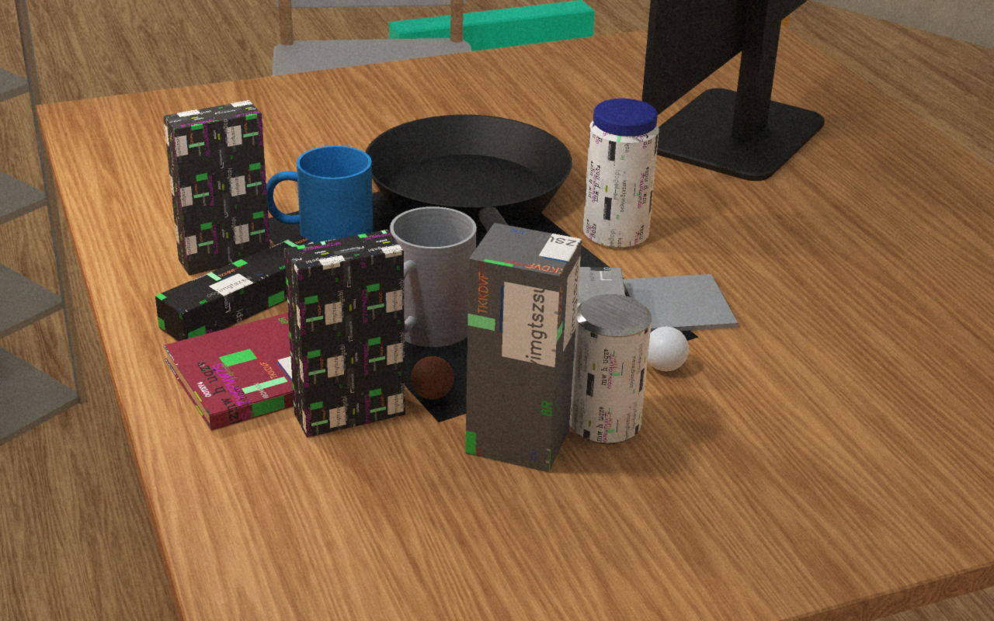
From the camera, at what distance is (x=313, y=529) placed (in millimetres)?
1186

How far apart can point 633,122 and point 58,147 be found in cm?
72.2

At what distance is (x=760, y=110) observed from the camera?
1.808 m

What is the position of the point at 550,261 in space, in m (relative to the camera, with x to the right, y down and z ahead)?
(0.043, -0.039, 1.168)

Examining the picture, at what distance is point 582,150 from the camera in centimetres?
179.8

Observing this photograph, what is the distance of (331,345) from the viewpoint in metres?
1.250

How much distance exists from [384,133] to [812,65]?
2.236ft

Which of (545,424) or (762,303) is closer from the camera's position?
(545,424)

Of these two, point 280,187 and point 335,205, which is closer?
point 335,205

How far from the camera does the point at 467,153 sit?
1.770m

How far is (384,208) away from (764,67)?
50.3 cm

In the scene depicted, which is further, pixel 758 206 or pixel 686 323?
pixel 758 206

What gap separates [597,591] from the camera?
113.4cm

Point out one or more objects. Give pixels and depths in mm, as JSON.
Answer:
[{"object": "monitor", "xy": [712, 116], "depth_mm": 1872}]

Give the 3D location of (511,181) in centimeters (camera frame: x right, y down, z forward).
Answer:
(1.7, -15.3, 171.3)

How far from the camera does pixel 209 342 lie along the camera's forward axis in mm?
1383

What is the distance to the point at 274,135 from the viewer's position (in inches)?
71.34

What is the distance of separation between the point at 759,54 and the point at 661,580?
81.8cm
